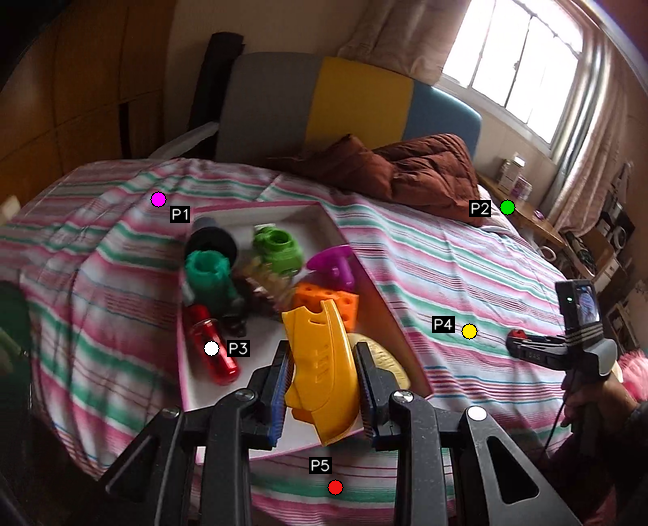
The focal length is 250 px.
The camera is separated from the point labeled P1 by 13.5 inches.
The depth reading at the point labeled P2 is 33.7 inches.
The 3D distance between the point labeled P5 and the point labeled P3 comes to 5.7 inches.
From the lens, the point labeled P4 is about 11.1 inches away.
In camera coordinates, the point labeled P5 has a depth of 5.5 inches.
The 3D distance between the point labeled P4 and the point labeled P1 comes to 20.5 inches.
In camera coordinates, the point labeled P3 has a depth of 6.8 inches.
